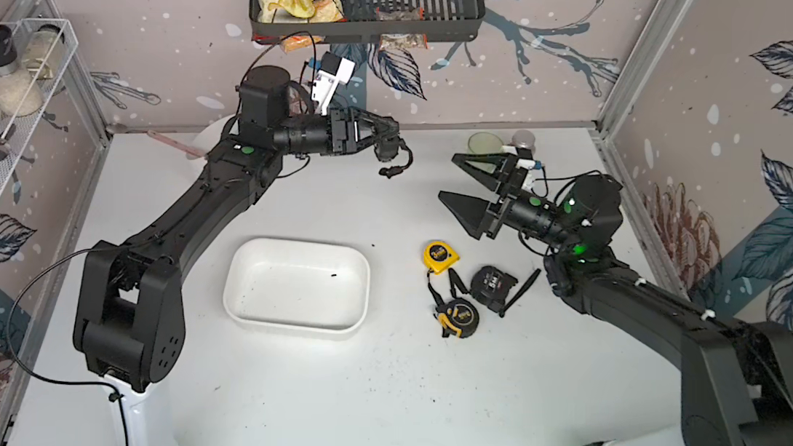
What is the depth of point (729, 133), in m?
0.89
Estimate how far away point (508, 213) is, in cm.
73.1
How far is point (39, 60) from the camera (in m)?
0.85
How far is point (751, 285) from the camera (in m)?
0.86
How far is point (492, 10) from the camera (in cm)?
107.5
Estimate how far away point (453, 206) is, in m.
0.81
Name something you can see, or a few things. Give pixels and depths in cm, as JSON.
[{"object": "pink utensil handle", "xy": [166, 140], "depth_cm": 102.4}, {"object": "black lid jar", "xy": [16, 94], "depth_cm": 79.2}]
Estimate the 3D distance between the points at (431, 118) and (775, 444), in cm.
90.3
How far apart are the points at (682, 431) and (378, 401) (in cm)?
45.5
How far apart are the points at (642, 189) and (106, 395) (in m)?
1.12
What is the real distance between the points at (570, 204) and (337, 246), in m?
0.42
